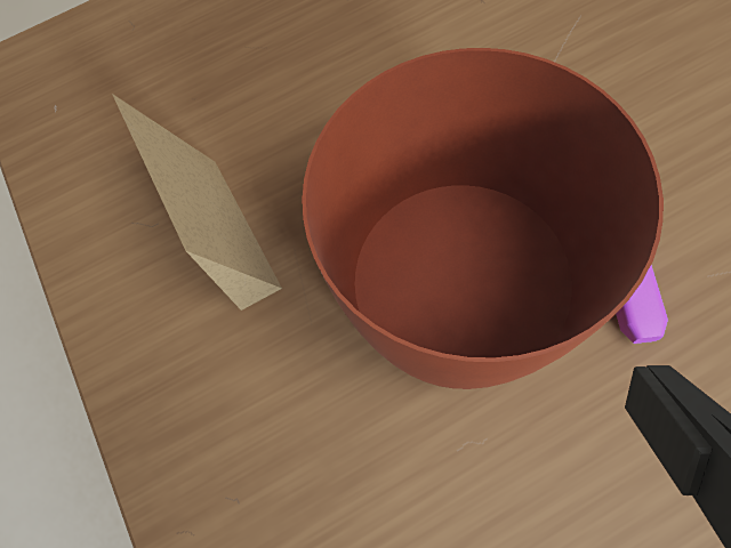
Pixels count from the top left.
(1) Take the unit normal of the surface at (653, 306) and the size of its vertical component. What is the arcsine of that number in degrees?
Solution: 88°.
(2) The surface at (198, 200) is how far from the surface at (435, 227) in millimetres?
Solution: 100 mm.
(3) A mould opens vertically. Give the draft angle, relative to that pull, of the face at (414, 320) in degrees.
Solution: 90°.
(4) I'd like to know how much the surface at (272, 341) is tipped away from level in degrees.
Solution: 0°.
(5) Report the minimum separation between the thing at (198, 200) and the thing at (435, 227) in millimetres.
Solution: 32 mm.
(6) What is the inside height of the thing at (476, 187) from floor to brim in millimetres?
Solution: 76 mm.
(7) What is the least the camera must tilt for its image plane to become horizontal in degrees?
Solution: 22°.
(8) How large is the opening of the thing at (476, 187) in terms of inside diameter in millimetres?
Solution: 103 mm.
